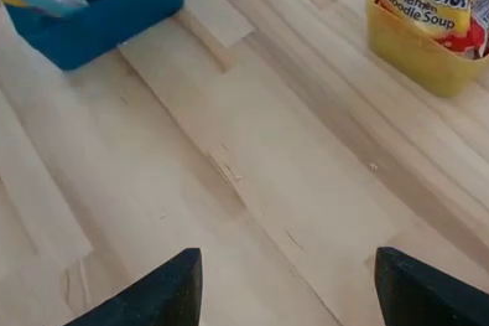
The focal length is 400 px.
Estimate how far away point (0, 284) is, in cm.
37.9
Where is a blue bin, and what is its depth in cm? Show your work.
Pixel: (78, 36)
Endpoints: (26, 40), (182, 1)
Size in the image = √((182 - 26)² + (40 - 1)²) = 161 px
True size ≈ 17.3 cm
Distance from the camera = focal length · true size / size in the image = 400 · 17.3 / 161 = 43.0 cm
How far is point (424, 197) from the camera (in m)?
0.363
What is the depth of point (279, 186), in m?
0.383
